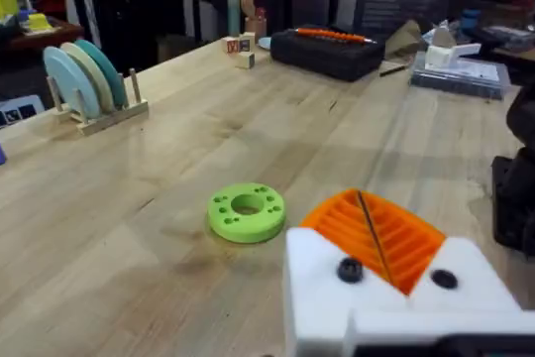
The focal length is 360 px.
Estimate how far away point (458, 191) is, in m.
0.487
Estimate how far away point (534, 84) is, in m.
0.389
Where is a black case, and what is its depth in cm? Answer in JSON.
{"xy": [344, 59], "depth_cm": 76.8}
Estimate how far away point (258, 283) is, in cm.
34.8
